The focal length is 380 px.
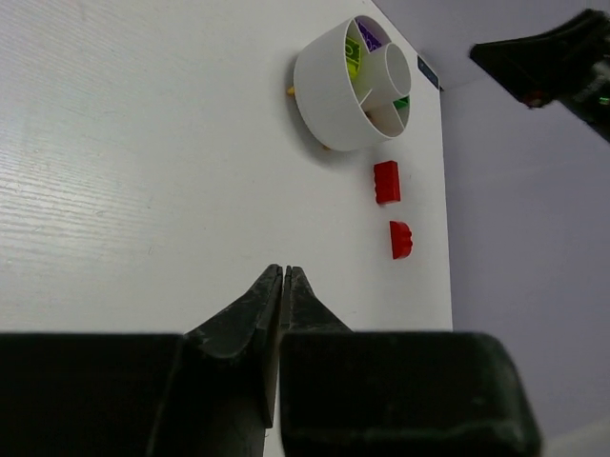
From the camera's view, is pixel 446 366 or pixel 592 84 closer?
pixel 446 366

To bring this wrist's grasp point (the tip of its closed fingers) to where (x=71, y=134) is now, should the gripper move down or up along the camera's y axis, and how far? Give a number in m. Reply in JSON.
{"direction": "up", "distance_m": 0.090}

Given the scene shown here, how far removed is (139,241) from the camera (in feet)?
1.01

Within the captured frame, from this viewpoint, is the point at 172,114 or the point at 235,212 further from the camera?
the point at 235,212

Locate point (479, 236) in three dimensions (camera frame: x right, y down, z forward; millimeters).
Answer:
(392, 9, 801)

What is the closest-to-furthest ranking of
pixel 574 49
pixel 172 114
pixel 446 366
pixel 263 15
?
pixel 446 366, pixel 172 114, pixel 574 49, pixel 263 15

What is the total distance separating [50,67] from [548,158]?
32.56 inches

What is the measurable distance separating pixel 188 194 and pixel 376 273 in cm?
32.9

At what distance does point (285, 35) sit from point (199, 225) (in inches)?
11.12

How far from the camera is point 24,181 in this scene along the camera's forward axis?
0.831ft

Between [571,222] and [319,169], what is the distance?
1.734 ft

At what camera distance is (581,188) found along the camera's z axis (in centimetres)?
69.2

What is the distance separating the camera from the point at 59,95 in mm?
275

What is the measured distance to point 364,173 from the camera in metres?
0.57

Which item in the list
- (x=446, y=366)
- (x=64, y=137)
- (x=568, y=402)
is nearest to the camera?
(x=446, y=366)

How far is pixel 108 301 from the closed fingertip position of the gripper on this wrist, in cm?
19.8

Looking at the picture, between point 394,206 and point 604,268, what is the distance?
39.3 cm

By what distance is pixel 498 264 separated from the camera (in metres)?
0.77

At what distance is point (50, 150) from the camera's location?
10.52 inches

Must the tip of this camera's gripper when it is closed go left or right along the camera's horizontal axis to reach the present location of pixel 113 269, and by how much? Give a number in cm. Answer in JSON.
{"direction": "left", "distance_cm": 13.8}

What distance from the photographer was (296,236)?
1.468 ft

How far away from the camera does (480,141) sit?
83.6 cm

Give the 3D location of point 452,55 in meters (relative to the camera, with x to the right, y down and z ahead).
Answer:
(0.332, -0.380, 0.798)

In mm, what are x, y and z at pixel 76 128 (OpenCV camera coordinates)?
(-168, -79, 281)

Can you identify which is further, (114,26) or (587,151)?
(587,151)

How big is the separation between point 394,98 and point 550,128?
1.662ft

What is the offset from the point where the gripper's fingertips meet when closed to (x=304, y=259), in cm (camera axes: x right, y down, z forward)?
(1.3, 1.6, 30.2)
